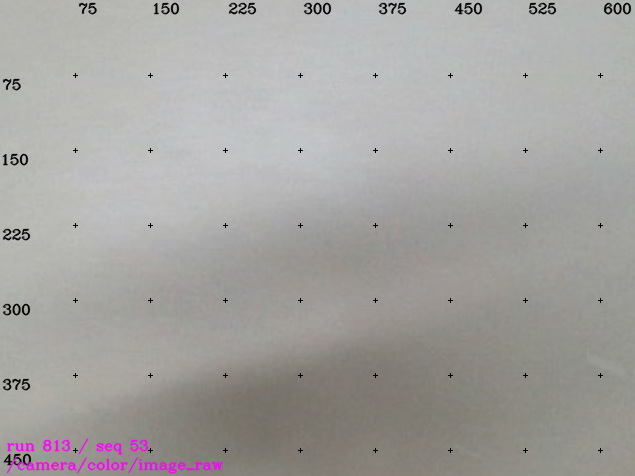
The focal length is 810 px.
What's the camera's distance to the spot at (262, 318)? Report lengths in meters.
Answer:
about 0.348 metres
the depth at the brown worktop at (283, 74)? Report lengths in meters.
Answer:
about 0.342 metres
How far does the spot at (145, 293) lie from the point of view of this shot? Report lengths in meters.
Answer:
about 0.346 metres
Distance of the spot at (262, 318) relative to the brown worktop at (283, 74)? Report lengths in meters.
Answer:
about 0.104 metres
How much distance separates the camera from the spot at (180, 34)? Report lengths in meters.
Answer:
about 0.340 metres
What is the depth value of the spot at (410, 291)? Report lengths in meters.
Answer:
about 0.350 metres
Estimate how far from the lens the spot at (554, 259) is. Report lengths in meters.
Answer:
about 0.352 metres
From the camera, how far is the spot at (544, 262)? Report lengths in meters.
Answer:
about 0.351 metres
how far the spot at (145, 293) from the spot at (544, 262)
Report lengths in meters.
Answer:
about 0.172 metres
